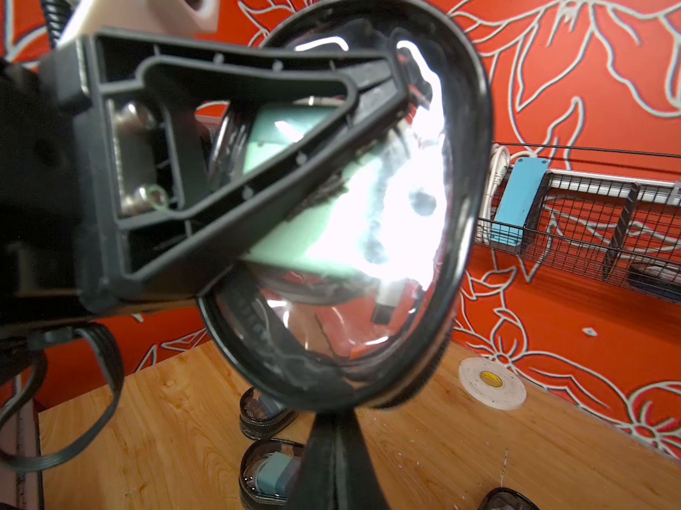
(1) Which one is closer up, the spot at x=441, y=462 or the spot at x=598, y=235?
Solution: The spot at x=441, y=462.
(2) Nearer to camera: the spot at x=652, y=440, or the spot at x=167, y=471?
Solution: The spot at x=167, y=471.
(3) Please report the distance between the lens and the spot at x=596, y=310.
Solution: 0.550 m.
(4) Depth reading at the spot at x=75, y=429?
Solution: 0.431 m.
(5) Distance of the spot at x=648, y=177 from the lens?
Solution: 0.463 m.
